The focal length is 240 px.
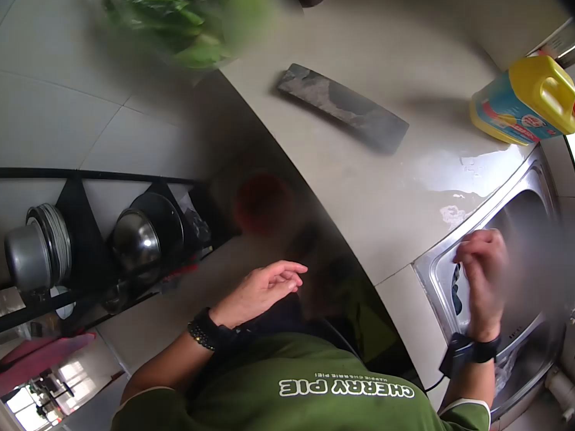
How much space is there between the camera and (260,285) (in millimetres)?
315

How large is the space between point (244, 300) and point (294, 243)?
2.801 ft

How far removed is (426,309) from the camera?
1.125 feet

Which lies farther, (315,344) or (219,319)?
(315,344)

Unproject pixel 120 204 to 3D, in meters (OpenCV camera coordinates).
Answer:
(-0.747, -0.053, 0.876)

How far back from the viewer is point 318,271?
3.586 feet

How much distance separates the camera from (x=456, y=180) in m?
0.313

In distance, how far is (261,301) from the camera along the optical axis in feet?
0.981

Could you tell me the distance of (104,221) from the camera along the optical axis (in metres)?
0.904

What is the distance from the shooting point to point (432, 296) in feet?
1.125

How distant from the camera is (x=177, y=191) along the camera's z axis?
1.134 m

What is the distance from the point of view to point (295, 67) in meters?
0.322

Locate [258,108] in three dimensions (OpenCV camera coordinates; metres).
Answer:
(-0.046, -0.177, 0.362)

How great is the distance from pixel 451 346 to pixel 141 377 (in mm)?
416

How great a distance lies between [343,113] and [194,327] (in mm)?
369

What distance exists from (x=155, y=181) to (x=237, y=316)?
2.541 feet

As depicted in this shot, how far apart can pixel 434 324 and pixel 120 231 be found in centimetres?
108.3

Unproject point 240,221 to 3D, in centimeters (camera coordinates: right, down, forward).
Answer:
(-22.7, 3.1, 114.1)

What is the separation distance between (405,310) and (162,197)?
86.8 centimetres

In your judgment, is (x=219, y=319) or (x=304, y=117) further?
(x=304, y=117)
